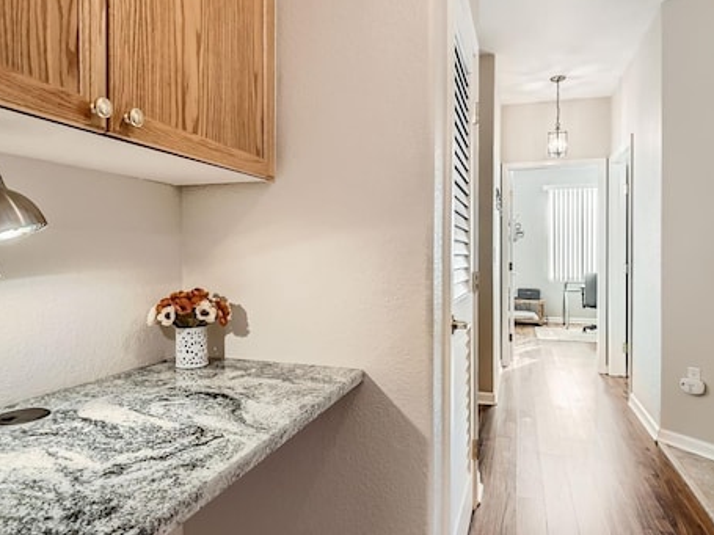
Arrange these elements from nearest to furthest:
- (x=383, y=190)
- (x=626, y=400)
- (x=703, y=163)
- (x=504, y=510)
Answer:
(x=383, y=190) → (x=504, y=510) → (x=703, y=163) → (x=626, y=400)

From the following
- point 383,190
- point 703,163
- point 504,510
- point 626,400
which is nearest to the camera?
point 383,190

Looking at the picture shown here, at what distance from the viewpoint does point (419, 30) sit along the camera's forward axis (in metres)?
1.22

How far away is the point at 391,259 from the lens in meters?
1.25

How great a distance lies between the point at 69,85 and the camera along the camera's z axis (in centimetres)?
74

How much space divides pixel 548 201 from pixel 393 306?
8.24 m

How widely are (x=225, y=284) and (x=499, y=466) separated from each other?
2064 mm

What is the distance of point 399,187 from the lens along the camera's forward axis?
1.24 m

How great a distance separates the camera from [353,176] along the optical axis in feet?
4.21

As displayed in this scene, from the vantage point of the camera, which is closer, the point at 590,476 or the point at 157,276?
the point at 157,276

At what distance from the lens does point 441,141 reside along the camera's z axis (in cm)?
137

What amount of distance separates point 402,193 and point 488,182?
300 cm

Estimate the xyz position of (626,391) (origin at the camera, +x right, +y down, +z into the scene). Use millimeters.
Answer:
(2334, 1070, 4221)

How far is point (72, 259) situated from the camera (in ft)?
3.73

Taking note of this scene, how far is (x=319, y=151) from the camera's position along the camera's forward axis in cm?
131

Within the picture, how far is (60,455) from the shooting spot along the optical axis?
740 millimetres

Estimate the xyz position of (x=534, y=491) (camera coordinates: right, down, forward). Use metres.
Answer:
(0.88, 1.11, 2.43)

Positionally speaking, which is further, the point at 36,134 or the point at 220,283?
the point at 220,283

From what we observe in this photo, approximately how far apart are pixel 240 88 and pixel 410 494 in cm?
106

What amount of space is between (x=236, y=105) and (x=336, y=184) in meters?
0.31

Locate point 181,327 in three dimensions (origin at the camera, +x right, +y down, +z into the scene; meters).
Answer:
(-0.45, 0.15, 1.29)

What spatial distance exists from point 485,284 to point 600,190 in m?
1.74

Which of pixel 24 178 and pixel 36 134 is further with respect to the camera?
pixel 24 178
